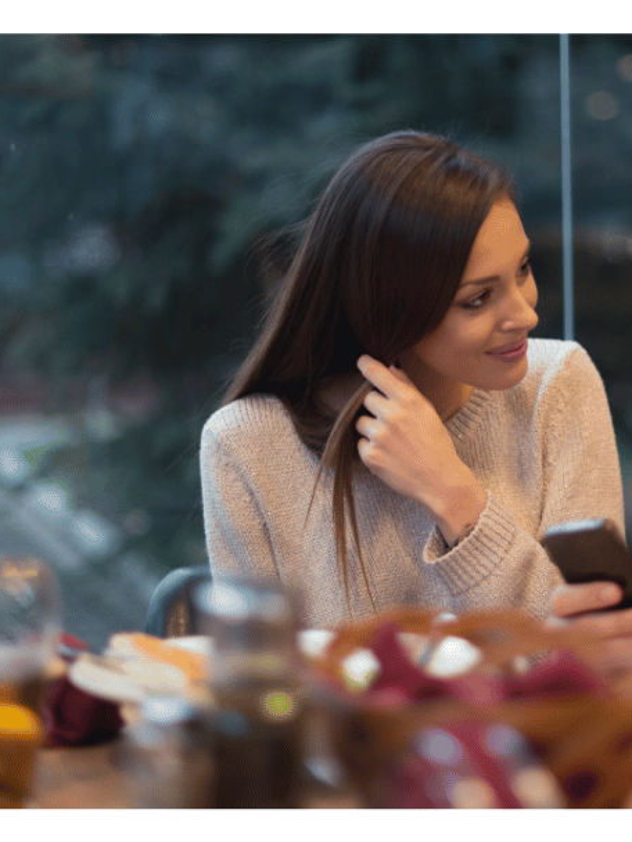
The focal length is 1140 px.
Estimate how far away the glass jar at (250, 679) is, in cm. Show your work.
Opposite edges: (245, 579), (260, 808)
Actual size ≈ 15.8 cm
Apparent size = √((260 − 245)² + (808 − 579)²) = 229 px
Distance = focal length × actual size ÷ apparent size = 1140 × 15.8 ÷ 229 = 78.7 cm
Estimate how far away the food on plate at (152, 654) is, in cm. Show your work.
Opposite edges: (110, 638), (207, 676)
Actual size ≈ 8.1 cm
Apparent size = √((207 − 110)² + (676 − 638)²) = 104 px
Distance = focal length × actual size ÷ apparent size = 1140 × 8.1 ÷ 104 = 88.8 cm
